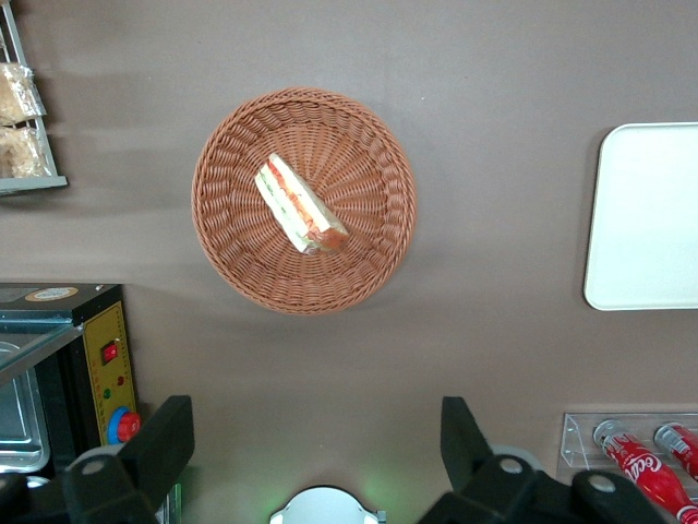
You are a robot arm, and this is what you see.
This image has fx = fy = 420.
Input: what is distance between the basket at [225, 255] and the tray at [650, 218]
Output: 23.8 inches
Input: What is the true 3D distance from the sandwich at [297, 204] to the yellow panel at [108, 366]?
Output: 14.4 inches
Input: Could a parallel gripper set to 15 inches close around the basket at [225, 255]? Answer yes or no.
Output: Yes
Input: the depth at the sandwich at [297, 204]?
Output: 19.9 inches
